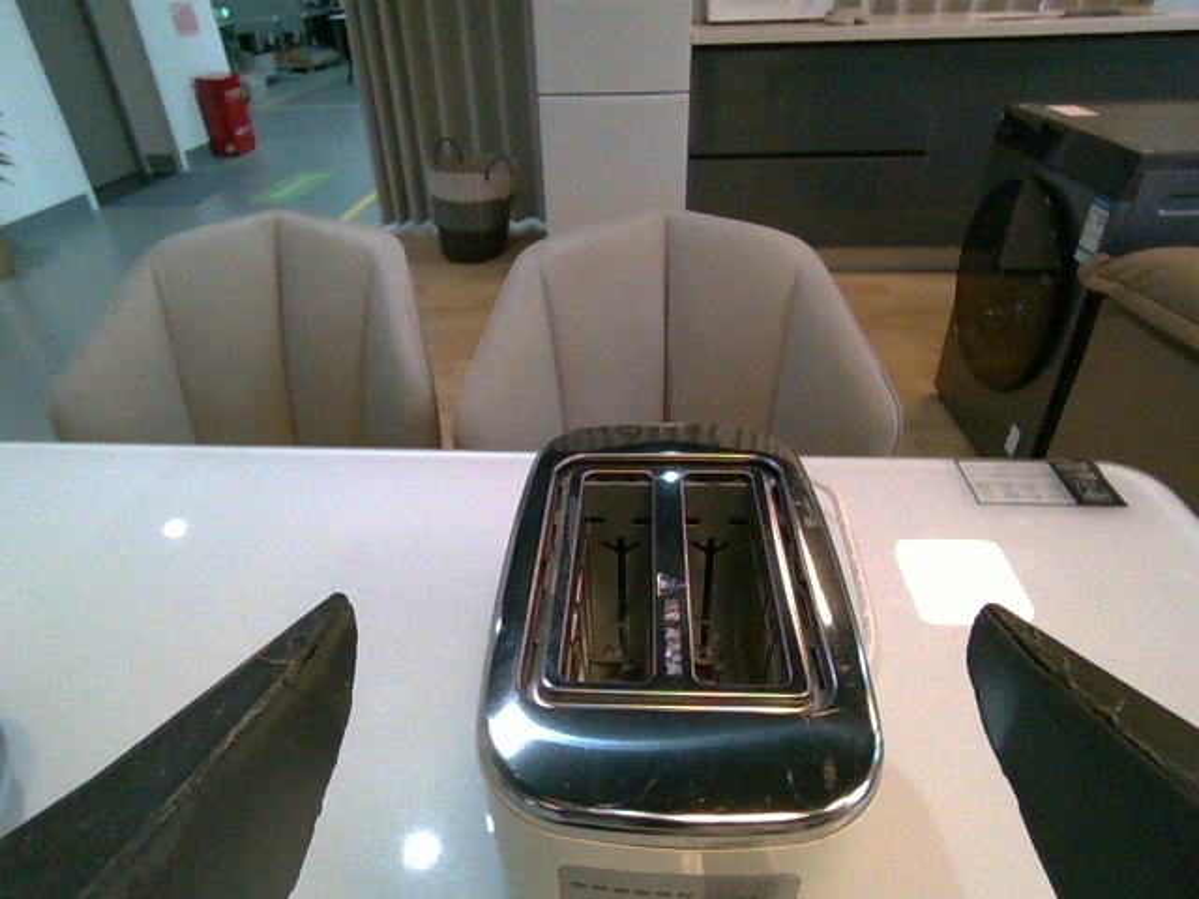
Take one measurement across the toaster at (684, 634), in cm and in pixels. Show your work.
Physical size ≈ 15.2 cm
Opposite edges: (491, 634), (860, 634)
Apparent size = 860 - 491 = 369 px
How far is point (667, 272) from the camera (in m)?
0.92
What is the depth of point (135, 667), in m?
0.55
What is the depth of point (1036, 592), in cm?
60.2
